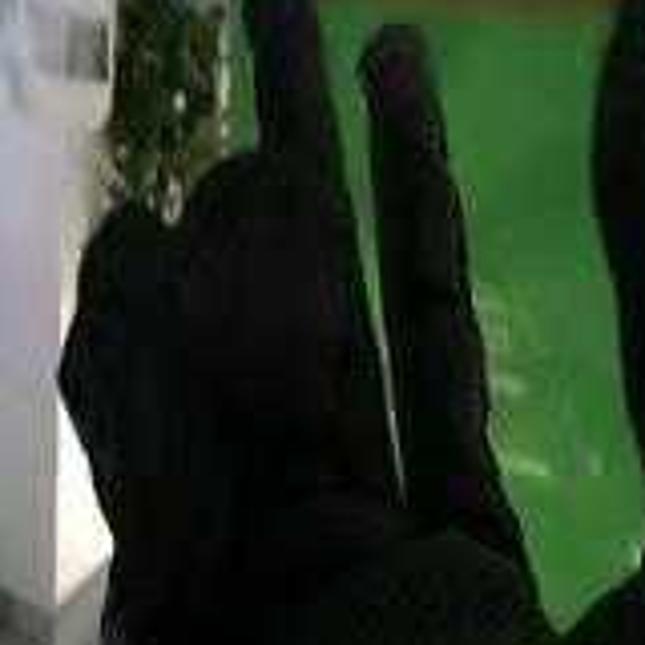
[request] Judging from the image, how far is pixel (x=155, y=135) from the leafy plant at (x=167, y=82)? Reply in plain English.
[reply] roughly 0.19 m
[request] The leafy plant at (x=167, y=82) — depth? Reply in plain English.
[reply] Maybe 2.60 m.
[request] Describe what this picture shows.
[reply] A black hand with some fingers stretched out is in front of a shiny green surface, with leafy greenery and white objects on the left.
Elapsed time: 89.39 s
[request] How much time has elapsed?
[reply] 89.39 s
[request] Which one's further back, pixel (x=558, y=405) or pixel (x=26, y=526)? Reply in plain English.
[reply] Pixel (x=26, y=526), by depth.
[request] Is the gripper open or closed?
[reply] It looks partly open, with two fingers stretched out and others seeming curled in.
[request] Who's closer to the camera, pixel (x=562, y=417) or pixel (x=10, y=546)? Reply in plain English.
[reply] Pixel (x=562, y=417), I think.
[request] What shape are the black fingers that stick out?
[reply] Long and narrow
